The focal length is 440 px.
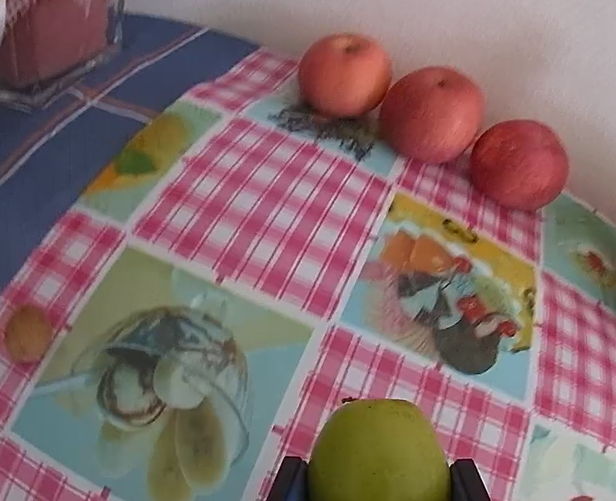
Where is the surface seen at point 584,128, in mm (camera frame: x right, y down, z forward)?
(238, -124, 330)

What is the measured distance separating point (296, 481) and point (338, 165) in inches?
9.01

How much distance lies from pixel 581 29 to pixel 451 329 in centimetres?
27.8

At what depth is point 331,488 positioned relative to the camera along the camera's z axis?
94 millimetres

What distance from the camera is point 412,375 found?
0.211 m

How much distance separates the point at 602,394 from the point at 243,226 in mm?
245

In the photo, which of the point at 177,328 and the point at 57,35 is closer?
the point at 177,328

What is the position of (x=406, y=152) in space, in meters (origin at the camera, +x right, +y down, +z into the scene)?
(0.071, -0.075, 0.321)

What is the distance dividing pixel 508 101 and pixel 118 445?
0.384 m

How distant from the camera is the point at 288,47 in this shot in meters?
0.399

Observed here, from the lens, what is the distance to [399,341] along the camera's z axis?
22.1 centimetres

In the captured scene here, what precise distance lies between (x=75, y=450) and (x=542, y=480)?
235mm

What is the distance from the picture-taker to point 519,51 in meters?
0.319

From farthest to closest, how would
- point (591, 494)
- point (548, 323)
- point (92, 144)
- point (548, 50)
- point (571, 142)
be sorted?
point (571, 142) > point (548, 50) > point (92, 144) > point (548, 323) > point (591, 494)

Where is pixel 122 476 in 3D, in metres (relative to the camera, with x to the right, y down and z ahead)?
(-0.083, 0.089, 0.158)

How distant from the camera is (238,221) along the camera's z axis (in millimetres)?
248

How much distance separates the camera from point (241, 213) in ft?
0.824

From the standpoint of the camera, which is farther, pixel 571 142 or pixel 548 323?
pixel 571 142

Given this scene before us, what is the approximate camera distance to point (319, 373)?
20.4cm

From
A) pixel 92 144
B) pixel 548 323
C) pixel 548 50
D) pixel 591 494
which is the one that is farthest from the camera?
pixel 548 50

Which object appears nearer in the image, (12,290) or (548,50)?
(12,290)

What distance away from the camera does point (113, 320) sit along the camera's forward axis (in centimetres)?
20.2

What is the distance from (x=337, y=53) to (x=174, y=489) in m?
0.298
